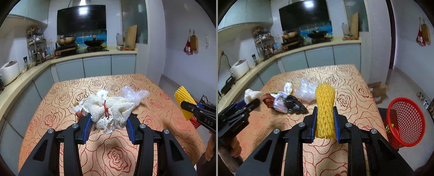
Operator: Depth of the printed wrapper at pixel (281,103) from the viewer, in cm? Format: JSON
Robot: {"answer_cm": 24.8}
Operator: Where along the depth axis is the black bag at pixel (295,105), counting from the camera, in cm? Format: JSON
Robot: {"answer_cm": 25.7}
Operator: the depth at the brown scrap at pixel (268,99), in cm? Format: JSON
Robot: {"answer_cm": 23.2}
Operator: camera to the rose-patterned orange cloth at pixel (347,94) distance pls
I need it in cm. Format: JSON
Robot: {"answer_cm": 30.0}
